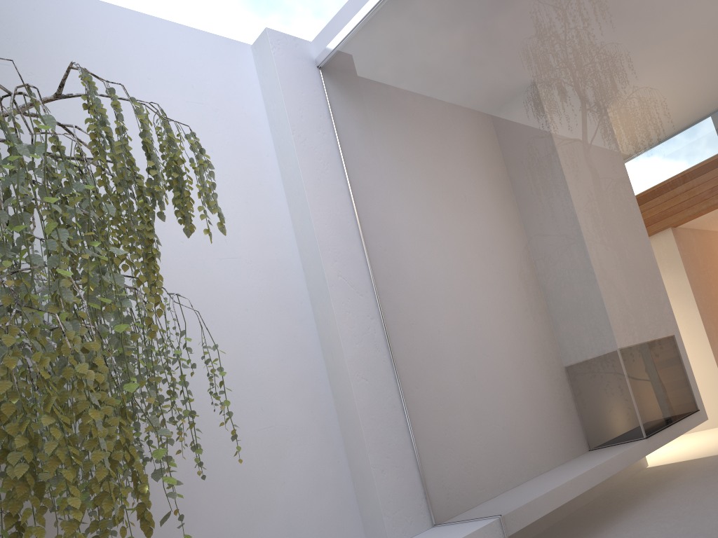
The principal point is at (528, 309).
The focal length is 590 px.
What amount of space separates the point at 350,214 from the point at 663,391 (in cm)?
210

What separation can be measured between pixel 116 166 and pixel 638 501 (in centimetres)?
214

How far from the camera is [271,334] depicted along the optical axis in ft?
9.87

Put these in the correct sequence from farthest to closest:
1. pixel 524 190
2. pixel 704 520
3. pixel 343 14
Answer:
pixel 343 14 > pixel 524 190 > pixel 704 520

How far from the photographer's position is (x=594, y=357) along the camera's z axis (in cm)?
249

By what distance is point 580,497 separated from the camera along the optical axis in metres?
2.57

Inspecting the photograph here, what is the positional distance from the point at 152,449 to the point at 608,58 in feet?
8.04

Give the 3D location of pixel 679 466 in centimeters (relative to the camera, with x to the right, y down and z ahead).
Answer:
(61, 61, 228)

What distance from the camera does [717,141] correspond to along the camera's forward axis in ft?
6.96

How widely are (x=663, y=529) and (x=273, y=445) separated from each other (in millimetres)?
1853

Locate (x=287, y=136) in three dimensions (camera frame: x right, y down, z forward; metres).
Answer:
(-1.35, -0.96, 3.29)

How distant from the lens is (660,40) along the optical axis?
2232 millimetres

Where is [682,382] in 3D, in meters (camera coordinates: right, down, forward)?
(0.61, 0.28, 2.25)

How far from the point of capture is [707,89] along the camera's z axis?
2132 millimetres

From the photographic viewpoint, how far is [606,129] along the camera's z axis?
2.39 meters

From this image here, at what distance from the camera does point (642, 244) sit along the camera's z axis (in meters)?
2.32

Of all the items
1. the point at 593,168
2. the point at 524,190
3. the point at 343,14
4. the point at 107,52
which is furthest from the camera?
the point at 343,14

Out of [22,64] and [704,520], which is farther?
[22,64]

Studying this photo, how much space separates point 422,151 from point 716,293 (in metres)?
1.72

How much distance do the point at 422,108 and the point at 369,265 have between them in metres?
0.92

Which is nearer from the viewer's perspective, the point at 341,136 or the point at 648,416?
the point at 648,416

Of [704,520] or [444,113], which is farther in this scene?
[444,113]

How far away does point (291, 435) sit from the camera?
2926 millimetres
